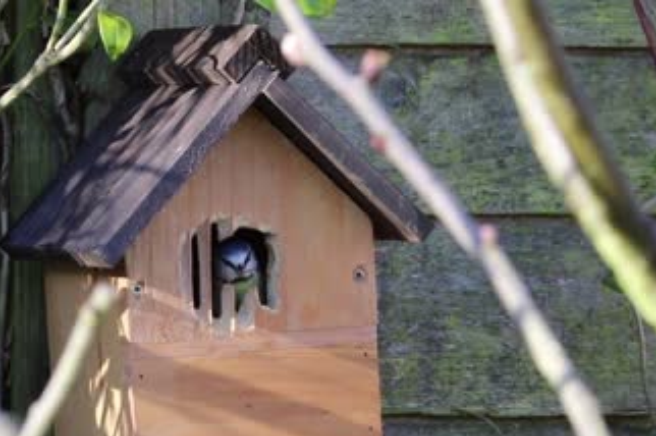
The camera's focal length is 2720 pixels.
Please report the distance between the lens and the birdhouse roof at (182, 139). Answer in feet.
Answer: 4.4 ft
